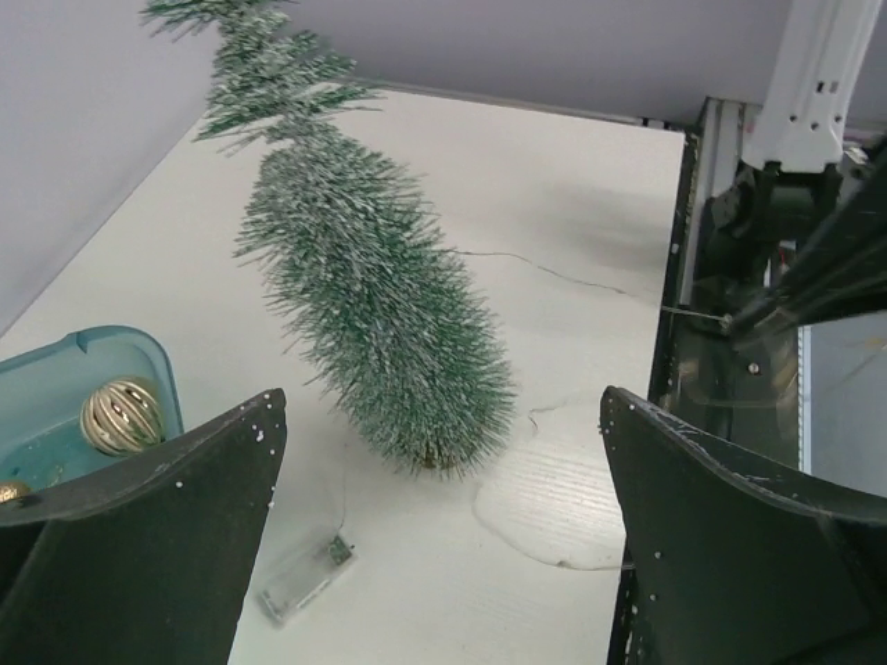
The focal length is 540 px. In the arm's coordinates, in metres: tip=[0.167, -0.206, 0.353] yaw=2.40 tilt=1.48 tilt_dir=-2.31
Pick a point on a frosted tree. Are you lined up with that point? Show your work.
Frosted tree: at (392, 324)
Where the gripper would land if lowered vertically: (481, 601)
Error right in the picture ≈ -0.038 m
Error up in the picture ≈ 0.110 m
Picture right, in the arm's axes = (cos(yaw), sin(yaw)) = (cos(2.40), sin(2.40)) = (-0.737, 0.675)
Picture up, in the arm's axes = (-sin(yaw), cos(yaw)) = (-0.675, -0.737)
Move = error right · picture right + error up · picture up = -0.038 · (-0.737, 0.675) + 0.110 · (-0.675, -0.737) = (-0.046, -0.107) m
Target = tip + move = (0.167, -0.206) + (-0.046, -0.107) = (0.121, -0.313) m
Distance to move = √((-0.046)² + (-0.107)²) = 0.116 m
Lined up (within 0.02 m)? 0.116 ≥ 0.02, so no
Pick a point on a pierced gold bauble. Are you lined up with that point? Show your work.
Pierced gold bauble: at (121, 416)
Where the gripper would land if lowered vertically: (481, 601)
Error right in the picture ≈ -0.309 m
Error up in the picture ≈ 0.142 m
Picture right, in the arm's axes = (cos(yaw), sin(yaw)) = (cos(2.40), sin(2.40)) = (-0.737, 0.675)
Picture up, in the arm's axes = (-sin(yaw), cos(yaw)) = (-0.675, -0.737)
Move = error right · picture right + error up · picture up = -0.309 · (-0.737, 0.675) + 0.142 · (-0.675, -0.737) = (0.132, -0.313) m
Target = tip + move = (0.167, -0.206) + (0.132, -0.313) = (0.299, -0.519) m
Distance to move = √(0.132² + (-0.313)²) = 0.340 m
Lined up (within 0.02 m)? 0.340 ≥ 0.02, so no
